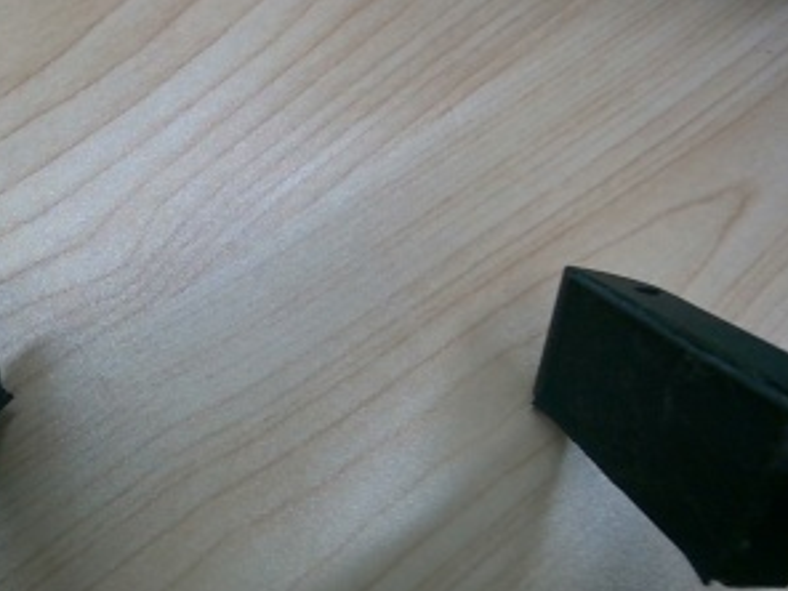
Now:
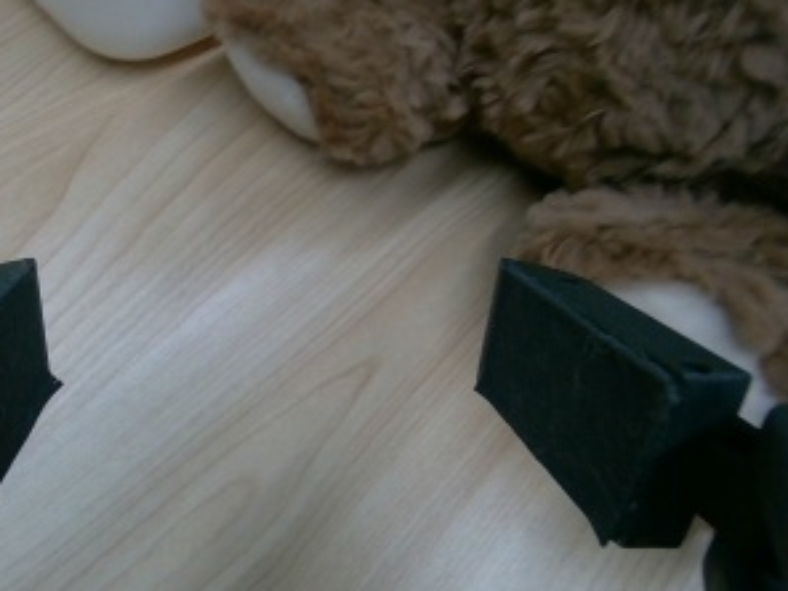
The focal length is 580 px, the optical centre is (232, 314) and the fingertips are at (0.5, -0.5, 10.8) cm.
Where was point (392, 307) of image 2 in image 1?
[768, 119]
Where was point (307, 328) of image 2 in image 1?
[642, 133]
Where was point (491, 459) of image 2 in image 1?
out of view
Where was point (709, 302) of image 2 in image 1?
out of view
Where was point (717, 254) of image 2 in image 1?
out of view
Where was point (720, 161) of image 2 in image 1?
out of view
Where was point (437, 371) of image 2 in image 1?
out of view
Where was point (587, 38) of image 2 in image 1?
out of view
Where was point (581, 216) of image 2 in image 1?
out of view
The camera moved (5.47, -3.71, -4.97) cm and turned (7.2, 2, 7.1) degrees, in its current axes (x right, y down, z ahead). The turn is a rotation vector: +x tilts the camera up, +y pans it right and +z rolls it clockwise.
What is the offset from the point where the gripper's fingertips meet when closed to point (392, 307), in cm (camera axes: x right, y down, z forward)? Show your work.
Match in image 1: (768, 119)
Lens distortion: small
Without the rotation = (768, 119) rotated by (-7.2, -2, -7.1) degrees = (690, 143)
Shift in x = 690 - 392 = 298 px
Pixels from centre = 690 - 232 = 458 px
Depth = (focal length × move right - pixels from centre × move ahead) / shift = (580 × 5.47 - 458 × (-4.97)) / 298 = (3172.6 - (-2276.26)) / 298 = 5448.86 / 298 = 18.3 cm
Right of the camera = (x - centre x) × depth / focal length = (392 - 232) × 18.3 / 580 = 5.0 cm
Down from the camera = (y - centre y) × depth / focal length = (307 - 314) × 18.3 / 580 = -0.2 cm
From the fingertips = (right, down, depth) - fingertips = (5.0, -0.2, 18.3) - (0.5, -0.5, 10.8) = (4.5, 0.3, 7.5) cm
Between the fingers? no
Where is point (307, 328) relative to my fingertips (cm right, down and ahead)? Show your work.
Match in image 1: (642, 133)
Lens distortion: small
Without the rotation = (642, 133) rotated by (-7.2, -2, -7.1) degrees = (579, 169)
Shift in x = 579 - 307 = 272 px
Pixels from centre = 579 - 232 = 347 px
Depth = (focal length × move right - pixels from centre × move ahead) / shift = (580 × 5.47 - 347 × (-4.97)) / 272 = (3172.6 - (-1724.59)) / 272 = 4897.19 / 272 = 18.0 cm
Right of the camera = (x - centre x) × depth / focal length = (307 - 232) × 18.0 / 580 = 2.3 cm
Down from the camera = (y - centre y) × depth / focal length = (328 - 314) × 18.0 / 580 = 0.4 cm
From the fingertips = (right, down, depth) - fingertips = (2.3, 0.4, 18.0) - (0.5, -0.5, 10.8) = (1.8, 0.9, 7.2) cm
Between the fingers? no
